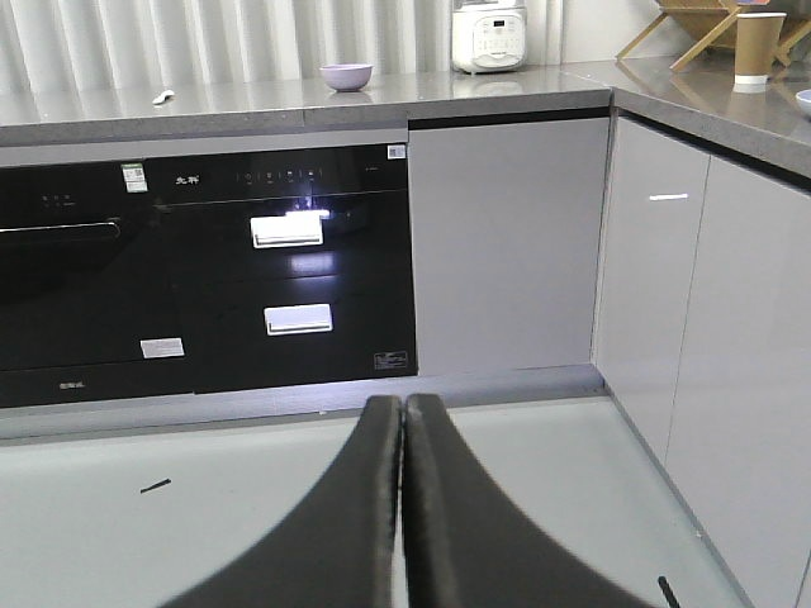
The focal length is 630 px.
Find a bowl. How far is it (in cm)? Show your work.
Pixel: (345, 76)
Edge pixels: (323, 77), (370, 77)
Size in pixels = 370 - 323 = 47 px
Physical size ≈ 11.5 cm
Depth = focal length × physical size / size in pixels = 630 × 11.5 / 47 = 154.1 cm
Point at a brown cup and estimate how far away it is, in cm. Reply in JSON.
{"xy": [758, 47], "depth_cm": 124.4}
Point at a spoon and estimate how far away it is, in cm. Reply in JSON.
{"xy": [161, 96], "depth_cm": 159.6}
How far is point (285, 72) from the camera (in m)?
1.950
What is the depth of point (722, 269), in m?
1.014
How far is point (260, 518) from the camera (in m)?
1.374
